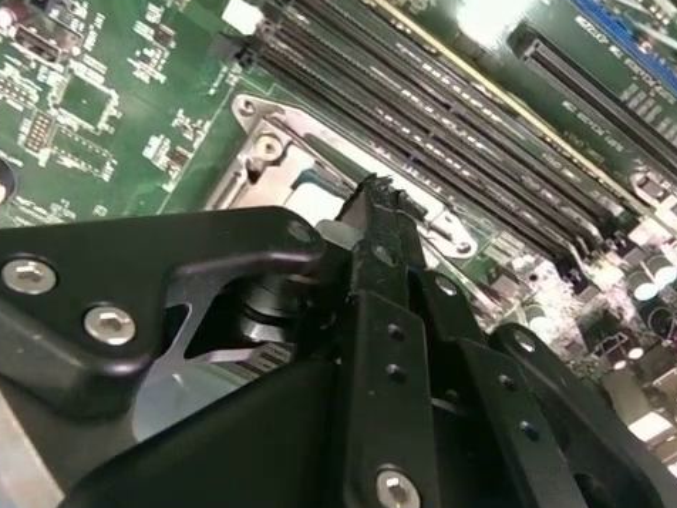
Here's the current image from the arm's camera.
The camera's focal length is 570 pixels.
Query: Tell me by how much the spot at pixel [211, 86] is farther from the camera than the spot at pixel [246, 330]. Report lengths in cm.
Result: 7.4 centimeters
Query: Camera-to-spot at pixel [487, 268] range? Report lengths in cm.
Result: 21.8 centimeters
Query: Distance from camera: which is greater, the spot at pixel [371, 265] or the spot at pixel [595, 468]?
Result: the spot at pixel [371, 265]
Query: Can you tell how far the spot at pixel [471, 406] is from the camera? Report lengths in cm.
Result: 8.8 centimeters
Query: For this image, determine the depth of the spot at pixel [544, 152]. Report lengths in cm.
Result: 18.7 centimeters
